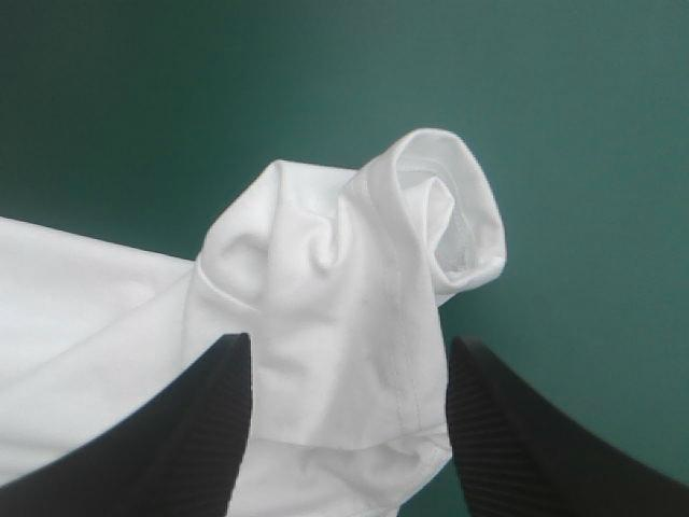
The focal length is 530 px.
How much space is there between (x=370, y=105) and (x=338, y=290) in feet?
0.272

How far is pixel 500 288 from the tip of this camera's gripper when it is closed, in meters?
0.118

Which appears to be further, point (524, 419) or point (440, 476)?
point (440, 476)

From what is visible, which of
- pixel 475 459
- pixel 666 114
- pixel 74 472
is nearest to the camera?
pixel 74 472

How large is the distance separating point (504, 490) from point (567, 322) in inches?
5.85

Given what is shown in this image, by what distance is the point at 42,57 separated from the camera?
0.247 meters

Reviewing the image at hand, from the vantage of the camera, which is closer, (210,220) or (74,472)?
(74,472)

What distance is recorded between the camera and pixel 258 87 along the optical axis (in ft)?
0.768

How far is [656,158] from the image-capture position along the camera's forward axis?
0.213m

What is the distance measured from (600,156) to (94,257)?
222 mm

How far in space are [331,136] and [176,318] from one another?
4.09 inches

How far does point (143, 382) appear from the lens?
0.231m

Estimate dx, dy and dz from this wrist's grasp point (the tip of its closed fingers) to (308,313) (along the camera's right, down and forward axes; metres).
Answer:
(-0.014, -0.002, 0.078)

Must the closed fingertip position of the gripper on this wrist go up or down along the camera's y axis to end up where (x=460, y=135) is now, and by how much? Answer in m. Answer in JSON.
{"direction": "up", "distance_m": 0.073}

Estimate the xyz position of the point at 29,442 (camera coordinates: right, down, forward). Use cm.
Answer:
(-13.7, 9.1, 23.5)

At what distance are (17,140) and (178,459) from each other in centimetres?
22.9

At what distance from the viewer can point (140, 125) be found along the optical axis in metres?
0.242

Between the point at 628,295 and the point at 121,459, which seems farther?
the point at 628,295

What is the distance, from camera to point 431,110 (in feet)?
0.736

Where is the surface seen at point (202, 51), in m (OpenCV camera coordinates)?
(-0.062, -0.081, 0.237)

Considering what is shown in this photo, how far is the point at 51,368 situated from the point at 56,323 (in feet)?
0.068

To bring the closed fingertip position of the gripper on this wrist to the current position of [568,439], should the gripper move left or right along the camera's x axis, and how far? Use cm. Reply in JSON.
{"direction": "right", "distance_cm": 3.2}

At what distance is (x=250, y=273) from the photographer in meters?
0.210

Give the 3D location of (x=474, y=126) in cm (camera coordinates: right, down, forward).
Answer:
(5.5, -4.5, 22.2)

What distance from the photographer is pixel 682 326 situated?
0.212 m

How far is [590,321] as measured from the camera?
8.53 inches

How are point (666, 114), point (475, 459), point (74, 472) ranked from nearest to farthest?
point (74, 472) < point (475, 459) < point (666, 114)
